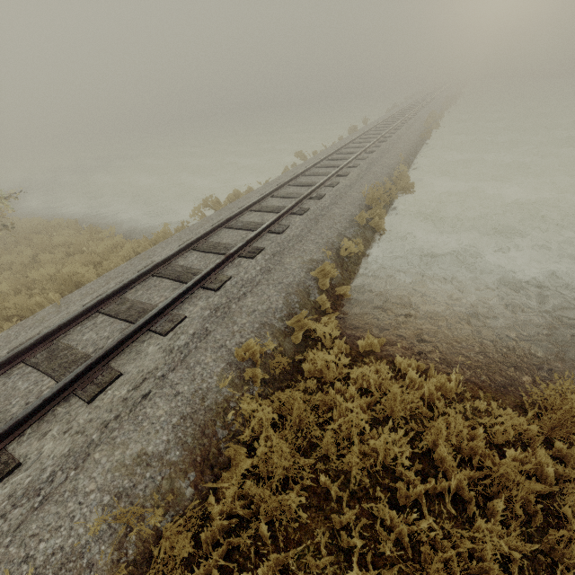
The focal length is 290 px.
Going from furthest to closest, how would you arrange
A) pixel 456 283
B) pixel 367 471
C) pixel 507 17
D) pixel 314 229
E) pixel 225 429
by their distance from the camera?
pixel 507 17, pixel 314 229, pixel 456 283, pixel 225 429, pixel 367 471

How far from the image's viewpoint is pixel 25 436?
3730 millimetres

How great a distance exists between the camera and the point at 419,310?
589 cm

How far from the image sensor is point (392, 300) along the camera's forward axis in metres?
6.26

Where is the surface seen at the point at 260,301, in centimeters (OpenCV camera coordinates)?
(-55, 28, 577)

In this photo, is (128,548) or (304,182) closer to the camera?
(128,548)

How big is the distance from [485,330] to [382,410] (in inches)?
105

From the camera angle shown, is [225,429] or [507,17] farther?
[507,17]

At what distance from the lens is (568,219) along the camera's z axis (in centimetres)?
873

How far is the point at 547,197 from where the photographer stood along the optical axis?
10.4 metres

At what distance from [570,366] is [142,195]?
19.1m

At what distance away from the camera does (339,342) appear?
5.02 meters

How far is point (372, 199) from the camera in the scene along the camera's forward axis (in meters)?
9.56

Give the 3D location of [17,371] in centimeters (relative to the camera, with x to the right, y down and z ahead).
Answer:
(-445, 139, 474)

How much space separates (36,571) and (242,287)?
4560mm

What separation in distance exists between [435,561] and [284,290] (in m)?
4.43

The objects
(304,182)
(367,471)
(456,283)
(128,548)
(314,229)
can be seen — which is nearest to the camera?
(128,548)

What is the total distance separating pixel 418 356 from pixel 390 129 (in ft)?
62.7

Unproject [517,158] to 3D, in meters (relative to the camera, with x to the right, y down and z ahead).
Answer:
(12.32, -6.89, 15.37)

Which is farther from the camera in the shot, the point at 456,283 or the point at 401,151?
the point at 401,151

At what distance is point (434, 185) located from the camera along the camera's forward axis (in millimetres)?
13055
